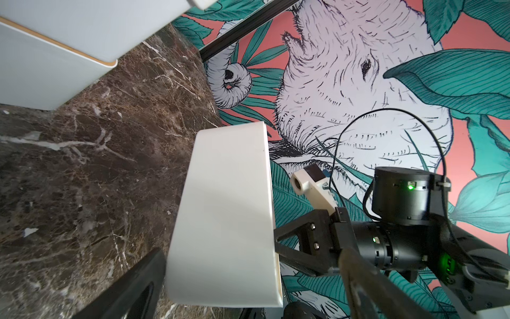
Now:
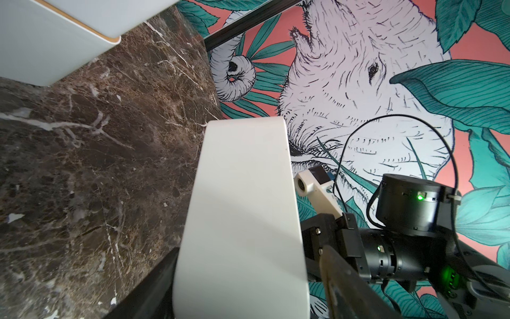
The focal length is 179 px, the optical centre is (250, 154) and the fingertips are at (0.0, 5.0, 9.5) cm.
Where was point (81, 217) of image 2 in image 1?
[89, 228]
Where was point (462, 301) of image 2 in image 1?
[460, 286]
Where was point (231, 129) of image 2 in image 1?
[218, 136]
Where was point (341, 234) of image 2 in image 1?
[334, 228]
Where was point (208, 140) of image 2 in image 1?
[197, 148]
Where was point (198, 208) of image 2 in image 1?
[188, 209]
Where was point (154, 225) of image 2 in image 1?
[159, 232]
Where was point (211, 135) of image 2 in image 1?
[200, 143]
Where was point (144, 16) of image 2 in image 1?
[139, 39]
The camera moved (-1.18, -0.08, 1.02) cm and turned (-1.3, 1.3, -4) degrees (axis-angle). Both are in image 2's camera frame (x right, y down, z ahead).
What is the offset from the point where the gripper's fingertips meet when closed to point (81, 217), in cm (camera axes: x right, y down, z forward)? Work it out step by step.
Same point in image 1: (89, 228)
Lens distortion: small
Without the rotation = (89, 228) rotated by (1.3, -1.3, 4) degrees = (78, 213)
Shift in y = 213 − 217 = -4 px, too small to triangulate
Depth ≈ 17.4 cm
Right of the camera ≈ -16.5 cm
Down from the camera ≈ 5.7 cm
From the fingertips = (right, down, depth) − fingertips = (-16.5, 5.7, 17.4) − (0.0, 5.0, 9.5) = (-16.5, 0.7, 7.9) cm
If I closed now, would that point be between the fingertips? no
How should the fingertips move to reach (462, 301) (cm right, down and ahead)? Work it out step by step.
Same point in image 1: (460, 286)
Lens distortion: small
Without the rotation = (460, 286) rotated by (1.3, -1.3, 4) degrees = (438, 290)
Shift in x = 438 − 462 = -24 px
Pixels from centre = 438 − 250 = 188 px
Depth = (focal length × move right − pixels from centre × move ahead) ÷ shift = (179 × (-1.18) − 188 × 1.02) ÷ (-24) = (-211.22 − 191.76) ÷ (-24) = -402.98 ÷ (-24) = 16.8 cm
Right of the camera ≈ 19.9 cm
Down from the camera ≈ 12.9 cm
From the fingertips = (right, down, depth) − fingertips = (19.9, 12.9, 16.8) − (0.0, 5.0, 9.5) = (19.9, 7.9, 7.3) cm
If I closed now, would that point be between the fingertips? no
